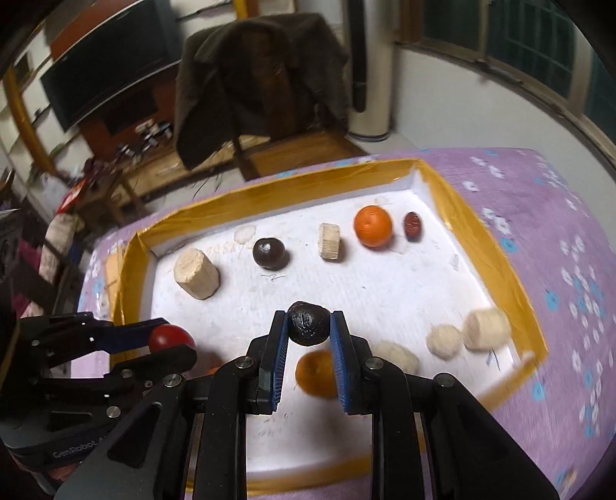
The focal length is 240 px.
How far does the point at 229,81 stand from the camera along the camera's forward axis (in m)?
0.599

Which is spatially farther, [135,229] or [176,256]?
[135,229]

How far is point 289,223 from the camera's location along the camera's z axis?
8.93 inches

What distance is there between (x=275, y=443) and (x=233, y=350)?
0.247ft

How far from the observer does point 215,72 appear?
1.768 feet

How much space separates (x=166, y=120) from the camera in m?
1.409

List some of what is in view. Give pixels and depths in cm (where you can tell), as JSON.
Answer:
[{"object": "tray", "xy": [497, 254], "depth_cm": 14.5}, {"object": "dark jacket", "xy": [254, 77], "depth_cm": 62.1}, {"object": "dark round fruit", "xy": [270, 253], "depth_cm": 18.8}, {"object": "small dark red fruit", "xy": [413, 227], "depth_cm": 19.7}, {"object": "purple flowered cloth", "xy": [570, 277]}, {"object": "wrinkled black fruit", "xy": [309, 322], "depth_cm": 11.6}]

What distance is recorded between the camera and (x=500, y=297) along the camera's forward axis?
14.4 cm

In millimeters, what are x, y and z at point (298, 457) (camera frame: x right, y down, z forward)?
(-5, 132, 114)

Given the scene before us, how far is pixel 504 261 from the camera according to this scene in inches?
5.46

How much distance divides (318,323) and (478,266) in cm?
15.5

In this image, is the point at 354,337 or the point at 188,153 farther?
the point at 188,153

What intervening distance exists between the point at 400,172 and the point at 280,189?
0.126 metres

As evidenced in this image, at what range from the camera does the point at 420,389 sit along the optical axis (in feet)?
0.220

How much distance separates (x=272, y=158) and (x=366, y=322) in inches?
29.37

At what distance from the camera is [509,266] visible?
5.26 inches

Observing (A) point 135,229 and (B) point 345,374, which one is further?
(A) point 135,229

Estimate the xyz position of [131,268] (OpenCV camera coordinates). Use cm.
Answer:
(-16.4, 1.1, 17.7)
